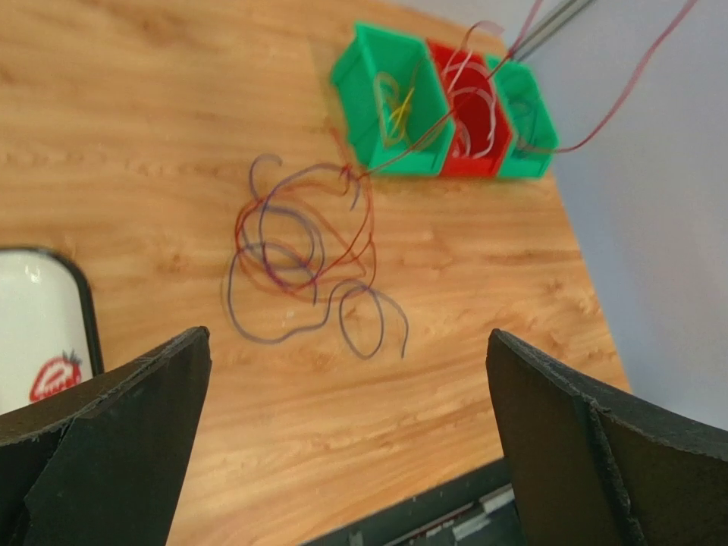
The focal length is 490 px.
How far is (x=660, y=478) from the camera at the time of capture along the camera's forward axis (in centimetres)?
6.5

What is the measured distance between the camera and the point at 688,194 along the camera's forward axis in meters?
0.779

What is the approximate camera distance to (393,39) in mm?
646

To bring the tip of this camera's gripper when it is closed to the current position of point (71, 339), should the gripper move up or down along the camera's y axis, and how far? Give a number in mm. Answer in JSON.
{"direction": "down", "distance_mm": 33}

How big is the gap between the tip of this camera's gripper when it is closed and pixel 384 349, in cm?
42.0

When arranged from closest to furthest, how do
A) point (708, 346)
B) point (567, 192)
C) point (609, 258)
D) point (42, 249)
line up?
point (42, 249) → point (708, 346) → point (609, 258) → point (567, 192)

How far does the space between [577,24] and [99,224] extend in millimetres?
890

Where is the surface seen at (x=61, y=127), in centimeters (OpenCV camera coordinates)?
(-27.8, -13.4, 44.3)

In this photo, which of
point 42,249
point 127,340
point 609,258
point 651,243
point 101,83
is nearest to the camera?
point 42,249

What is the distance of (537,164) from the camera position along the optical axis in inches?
31.08

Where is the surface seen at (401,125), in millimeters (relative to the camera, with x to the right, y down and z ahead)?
(52, -208, 697)

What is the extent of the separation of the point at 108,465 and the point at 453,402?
21.43 inches

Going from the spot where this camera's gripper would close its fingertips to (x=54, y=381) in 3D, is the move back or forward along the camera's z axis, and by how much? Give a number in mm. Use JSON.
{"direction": "forward", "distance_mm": 222}

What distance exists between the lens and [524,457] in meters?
0.115

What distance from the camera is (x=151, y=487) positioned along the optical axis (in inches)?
3.98

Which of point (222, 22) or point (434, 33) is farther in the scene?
point (434, 33)

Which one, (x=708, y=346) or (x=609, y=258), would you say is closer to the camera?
(x=708, y=346)

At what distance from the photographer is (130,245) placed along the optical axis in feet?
1.453

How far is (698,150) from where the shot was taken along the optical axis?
0.765 m

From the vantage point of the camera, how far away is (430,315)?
618mm

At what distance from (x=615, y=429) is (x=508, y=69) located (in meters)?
0.814

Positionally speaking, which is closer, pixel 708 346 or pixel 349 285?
pixel 349 285

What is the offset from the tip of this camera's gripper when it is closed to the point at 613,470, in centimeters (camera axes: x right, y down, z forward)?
(4.4, 1.1, -7.2)

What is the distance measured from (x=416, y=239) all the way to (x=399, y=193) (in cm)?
6.6

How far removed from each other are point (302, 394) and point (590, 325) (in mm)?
535

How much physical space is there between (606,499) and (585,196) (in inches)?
36.71

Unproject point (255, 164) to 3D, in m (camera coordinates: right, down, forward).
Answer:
(-0.122, -0.121, 0.548)
